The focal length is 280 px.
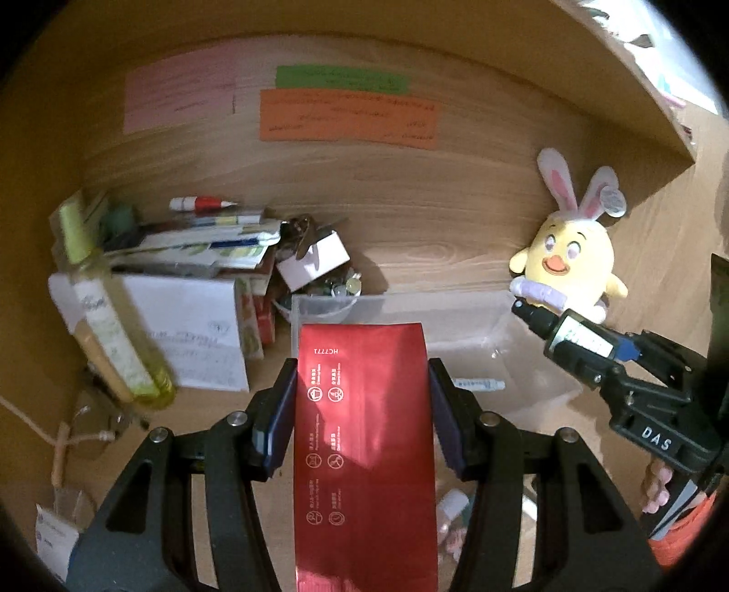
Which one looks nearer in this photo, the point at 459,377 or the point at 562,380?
the point at 562,380

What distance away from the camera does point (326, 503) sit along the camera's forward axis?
0.08 m

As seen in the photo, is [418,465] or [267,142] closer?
[418,465]

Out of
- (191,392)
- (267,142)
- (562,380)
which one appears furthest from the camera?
(267,142)

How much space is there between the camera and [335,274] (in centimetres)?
33.2

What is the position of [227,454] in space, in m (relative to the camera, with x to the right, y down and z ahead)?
(-0.036, 0.042, 0.059)

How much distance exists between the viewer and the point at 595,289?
305mm

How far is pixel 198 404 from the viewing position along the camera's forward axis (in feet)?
0.77

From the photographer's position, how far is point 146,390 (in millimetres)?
199

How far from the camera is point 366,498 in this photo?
0.265ft

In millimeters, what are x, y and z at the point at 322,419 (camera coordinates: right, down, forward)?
(-16, 47, 98)

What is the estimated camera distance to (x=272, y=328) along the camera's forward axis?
290 millimetres

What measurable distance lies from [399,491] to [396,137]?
33.4 cm

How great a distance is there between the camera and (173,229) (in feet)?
0.75

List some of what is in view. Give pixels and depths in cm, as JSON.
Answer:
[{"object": "red packet", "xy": [364, 437], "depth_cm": 9.5}]

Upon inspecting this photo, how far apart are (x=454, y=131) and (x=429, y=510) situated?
374 mm

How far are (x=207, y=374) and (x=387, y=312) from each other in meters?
0.20

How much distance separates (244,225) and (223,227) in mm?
22
